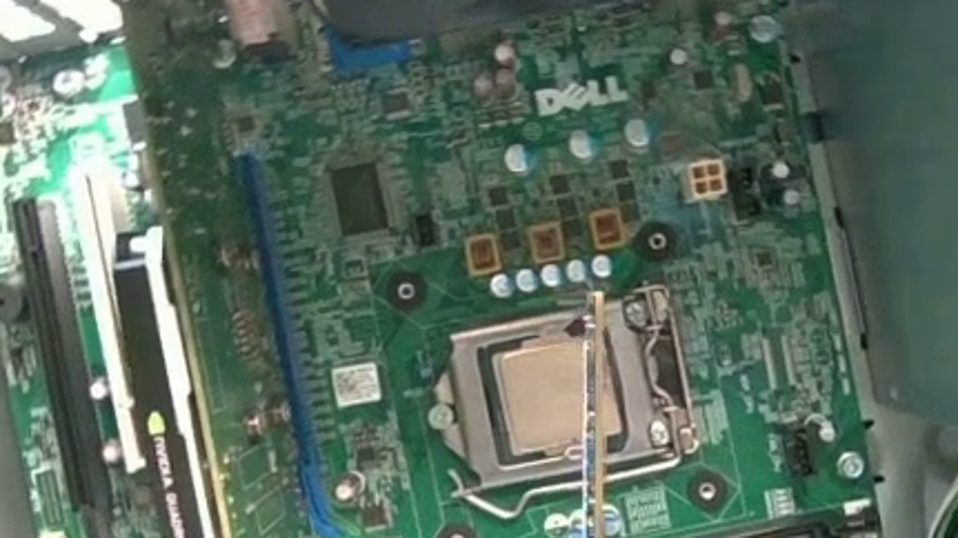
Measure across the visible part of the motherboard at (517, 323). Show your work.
Real size ≈ 24.5 cm
Endpoints: (9, 392), (833, 281)
Apparent size = √((833 − 9)² + (392 − 281)²) = 831 px
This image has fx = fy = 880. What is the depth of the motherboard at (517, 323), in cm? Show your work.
Distance from the camera = focal length × real size / apparent size = 880 × 24.5 / 831 = 25.9 cm
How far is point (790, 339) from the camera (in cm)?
26.2
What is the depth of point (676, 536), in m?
0.26
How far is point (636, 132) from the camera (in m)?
0.25
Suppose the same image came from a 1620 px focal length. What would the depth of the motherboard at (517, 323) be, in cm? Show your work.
Distance from the camera = focal length × real size / apparent size = 1620 × 24.5 / 831 = 47.8 cm
